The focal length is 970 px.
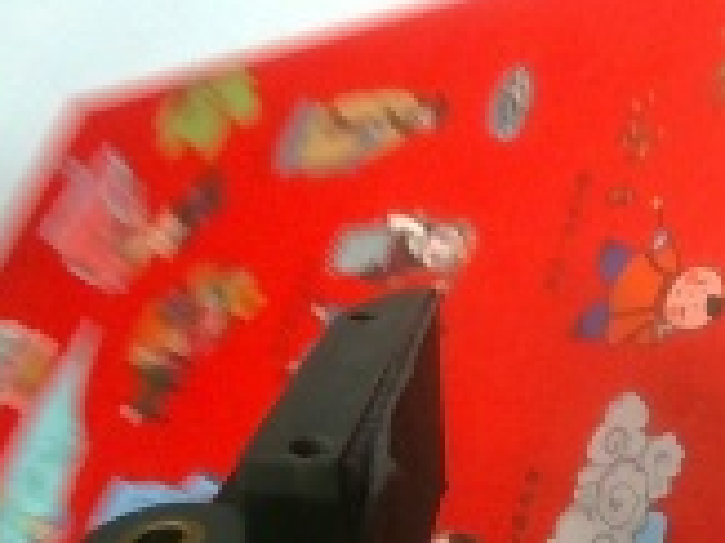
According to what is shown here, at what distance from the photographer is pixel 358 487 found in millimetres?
72

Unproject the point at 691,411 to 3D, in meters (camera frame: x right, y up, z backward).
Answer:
(0.040, -0.017, -0.112)

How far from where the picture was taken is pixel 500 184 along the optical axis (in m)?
0.172

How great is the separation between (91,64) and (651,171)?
0.238 meters

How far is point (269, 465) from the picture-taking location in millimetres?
70

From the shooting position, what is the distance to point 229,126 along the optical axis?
0.240 meters

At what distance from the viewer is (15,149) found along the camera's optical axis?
343 mm

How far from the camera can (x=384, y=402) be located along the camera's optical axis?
3.11 inches

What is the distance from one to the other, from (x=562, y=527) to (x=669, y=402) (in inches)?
0.82

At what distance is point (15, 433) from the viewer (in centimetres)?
24.0

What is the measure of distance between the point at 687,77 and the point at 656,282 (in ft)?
0.136

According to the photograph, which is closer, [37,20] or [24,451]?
[24,451]

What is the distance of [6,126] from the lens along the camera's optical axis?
35.4 centimetres

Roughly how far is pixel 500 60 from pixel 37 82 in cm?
21.8

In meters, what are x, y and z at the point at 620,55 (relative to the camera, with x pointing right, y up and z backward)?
(0.045, 0.038, -0.166)

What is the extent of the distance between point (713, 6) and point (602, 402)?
7.4 centimetres

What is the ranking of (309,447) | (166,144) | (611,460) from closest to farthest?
(309,447) < (611,460) < (166,144)

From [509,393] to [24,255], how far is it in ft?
0.560

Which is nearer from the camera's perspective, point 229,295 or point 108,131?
point 229,295

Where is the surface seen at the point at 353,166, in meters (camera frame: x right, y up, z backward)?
(-0.001, 0.021, -0.203)

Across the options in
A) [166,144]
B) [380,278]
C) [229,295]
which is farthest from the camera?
[166,144]

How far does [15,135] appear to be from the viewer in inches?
13.71

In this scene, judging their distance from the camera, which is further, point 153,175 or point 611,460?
point 153,175
